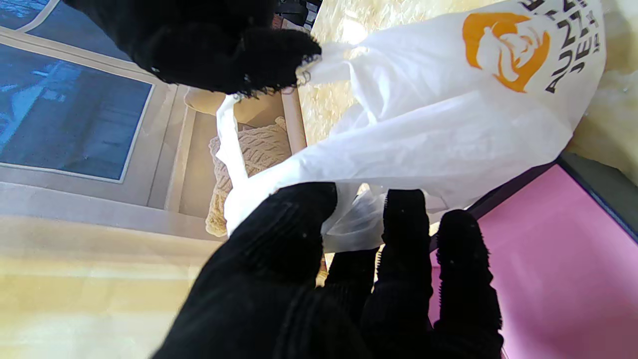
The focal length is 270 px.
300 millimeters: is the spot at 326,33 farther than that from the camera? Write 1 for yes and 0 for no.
1
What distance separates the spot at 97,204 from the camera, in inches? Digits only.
13.1
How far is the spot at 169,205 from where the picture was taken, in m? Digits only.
0.390
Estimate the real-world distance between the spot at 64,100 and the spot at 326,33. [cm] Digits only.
52.8
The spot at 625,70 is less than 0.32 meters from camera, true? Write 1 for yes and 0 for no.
1
